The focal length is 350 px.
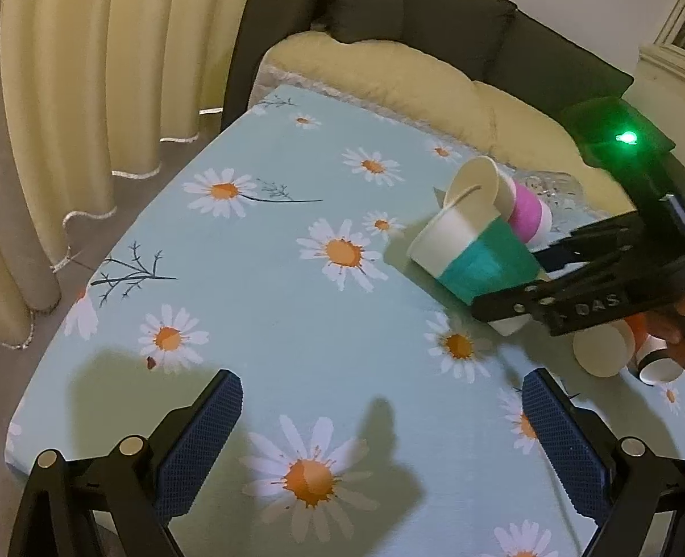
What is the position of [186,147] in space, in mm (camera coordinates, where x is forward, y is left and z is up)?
(948, 485, 394)

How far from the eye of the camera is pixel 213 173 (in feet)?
0.879

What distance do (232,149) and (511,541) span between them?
363 millimetres

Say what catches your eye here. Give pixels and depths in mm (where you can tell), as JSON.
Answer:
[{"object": "green-band cup", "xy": [473, 259]}, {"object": "sofa", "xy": [440, 54], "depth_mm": 976}]

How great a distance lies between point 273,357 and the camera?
0.186 m

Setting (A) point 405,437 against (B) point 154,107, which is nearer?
(A) point 405,437

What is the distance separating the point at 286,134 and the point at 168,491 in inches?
13.29

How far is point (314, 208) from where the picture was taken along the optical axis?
0.274m

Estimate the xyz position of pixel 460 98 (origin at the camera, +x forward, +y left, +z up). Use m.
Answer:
(0.753, -0.281, 0.447)

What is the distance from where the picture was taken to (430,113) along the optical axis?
2.290 feet

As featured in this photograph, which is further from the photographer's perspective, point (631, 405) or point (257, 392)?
point (631, 405)

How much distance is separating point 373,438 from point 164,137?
41.94 inches

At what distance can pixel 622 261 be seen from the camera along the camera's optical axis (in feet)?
0.430

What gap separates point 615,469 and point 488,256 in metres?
0.177

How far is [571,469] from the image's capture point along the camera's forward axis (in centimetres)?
6.8

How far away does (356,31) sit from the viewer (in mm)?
747

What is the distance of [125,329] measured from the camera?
0.167 meters
